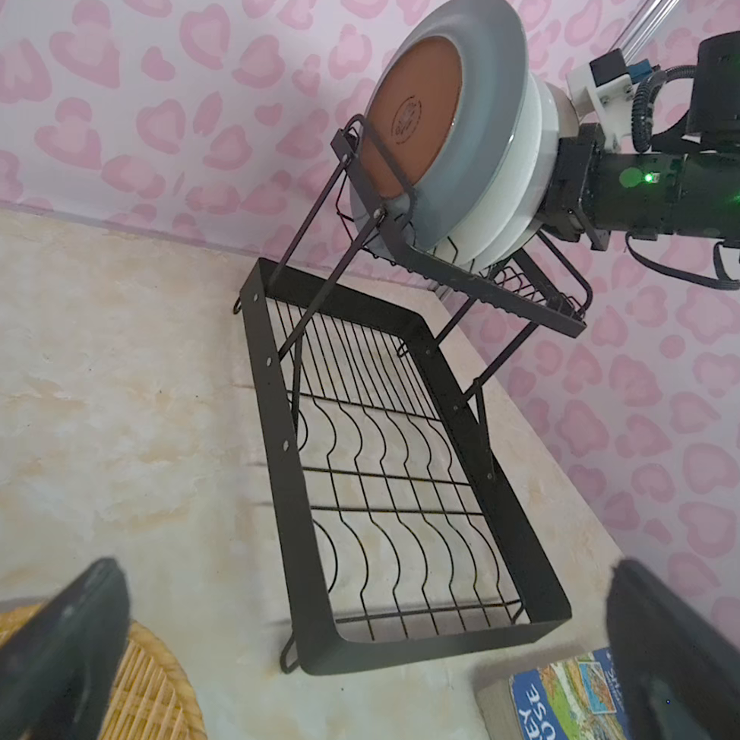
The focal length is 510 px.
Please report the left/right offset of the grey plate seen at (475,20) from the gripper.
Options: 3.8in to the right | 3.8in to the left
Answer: 3.8in to the right
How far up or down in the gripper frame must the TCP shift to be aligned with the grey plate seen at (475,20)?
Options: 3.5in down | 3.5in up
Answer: 3.5in up
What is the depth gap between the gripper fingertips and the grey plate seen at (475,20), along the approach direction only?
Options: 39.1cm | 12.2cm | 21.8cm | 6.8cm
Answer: 39.1cm
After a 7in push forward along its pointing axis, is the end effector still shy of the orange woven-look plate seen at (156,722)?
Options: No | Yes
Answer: No
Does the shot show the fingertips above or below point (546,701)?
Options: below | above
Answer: above
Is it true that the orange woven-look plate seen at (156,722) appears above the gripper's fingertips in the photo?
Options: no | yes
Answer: no
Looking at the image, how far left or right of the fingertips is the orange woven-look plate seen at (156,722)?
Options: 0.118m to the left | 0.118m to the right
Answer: 0.118m to the left
